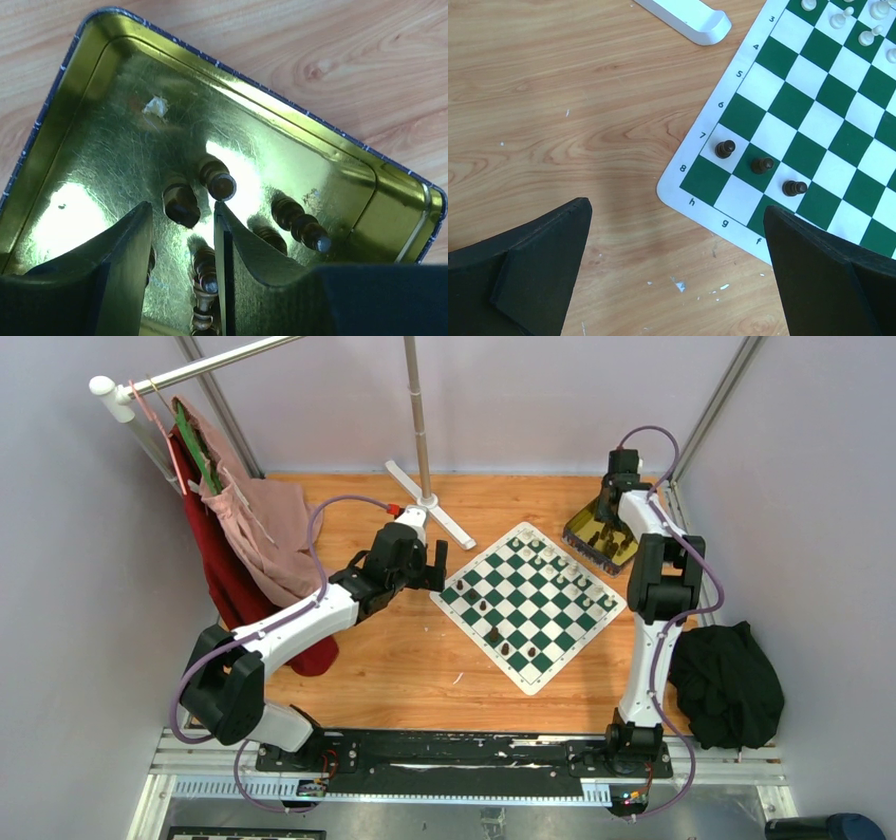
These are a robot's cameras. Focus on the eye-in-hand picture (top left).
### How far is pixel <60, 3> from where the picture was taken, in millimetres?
154 mm.

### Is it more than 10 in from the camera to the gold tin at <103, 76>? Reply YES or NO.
NO.

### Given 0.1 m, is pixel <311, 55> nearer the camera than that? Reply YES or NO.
NO.

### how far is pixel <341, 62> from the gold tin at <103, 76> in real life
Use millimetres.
128 mm.

